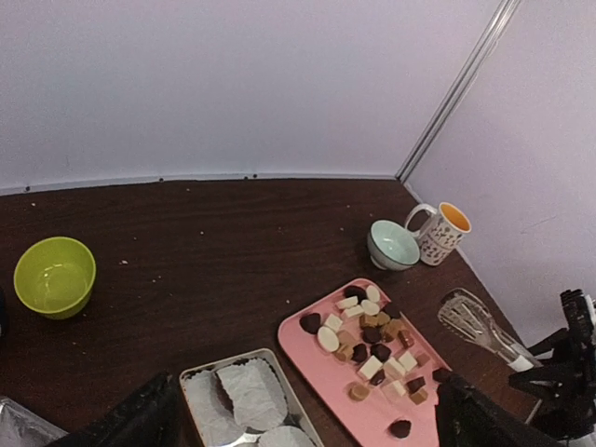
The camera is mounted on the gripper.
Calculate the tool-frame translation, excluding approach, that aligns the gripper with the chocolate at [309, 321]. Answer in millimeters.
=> Aligning the claw with the chocolate at [309, 321] in the end effector's frame takes 1 mm to the right and 207 mm down.
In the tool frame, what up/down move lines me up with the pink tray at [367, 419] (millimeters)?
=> The up/down offset of the pink tray at [367, 419] from the tool axis, in the gripper's frame, is 296 mm down.
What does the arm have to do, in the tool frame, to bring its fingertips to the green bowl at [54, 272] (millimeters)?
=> It's 343 mm to the left, 96 mm down and 210 mm forward in the gripper's frame.
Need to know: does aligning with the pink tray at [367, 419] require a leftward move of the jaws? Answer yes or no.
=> No
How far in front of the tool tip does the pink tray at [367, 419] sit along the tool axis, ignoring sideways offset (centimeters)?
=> Approx. 17.1 cm.
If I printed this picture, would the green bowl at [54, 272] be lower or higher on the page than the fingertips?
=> In the picture, the green bowl at [54, 272] appears higher than the fingertips.
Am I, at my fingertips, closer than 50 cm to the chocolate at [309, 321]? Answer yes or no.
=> Yes
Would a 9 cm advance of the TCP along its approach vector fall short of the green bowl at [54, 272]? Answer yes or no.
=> Yes
